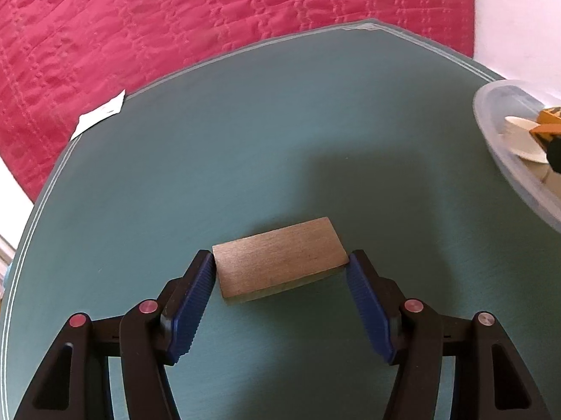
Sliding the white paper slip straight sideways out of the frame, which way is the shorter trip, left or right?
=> left
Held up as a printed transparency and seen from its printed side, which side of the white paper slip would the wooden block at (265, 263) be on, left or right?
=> right
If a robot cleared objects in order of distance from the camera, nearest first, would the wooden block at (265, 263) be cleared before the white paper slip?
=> yes
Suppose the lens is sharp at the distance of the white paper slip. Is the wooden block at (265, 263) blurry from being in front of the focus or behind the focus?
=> in front of the focus
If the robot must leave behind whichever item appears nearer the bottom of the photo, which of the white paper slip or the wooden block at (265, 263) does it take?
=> the white paper slip
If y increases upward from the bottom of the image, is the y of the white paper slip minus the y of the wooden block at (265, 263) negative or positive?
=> positive
